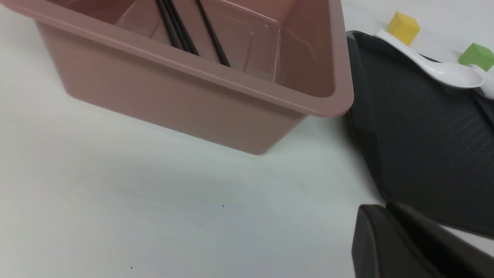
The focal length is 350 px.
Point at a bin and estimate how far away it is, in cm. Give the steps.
Position in the image: (193, 97)
Opposite edges: (59, 77), (351, 77)
Span in the image = 351 − 59 = 292 px
Physical span ≈ 19.8 cm
Distance = focal length × physical span ÷ span in the image = 350 × 19.8 ÷ 292 = 23.7 cm
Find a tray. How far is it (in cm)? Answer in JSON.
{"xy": [424, 147], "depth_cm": 36.9}
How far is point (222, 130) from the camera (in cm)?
25.8
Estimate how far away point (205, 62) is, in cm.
19.9
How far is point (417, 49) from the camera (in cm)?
55.9
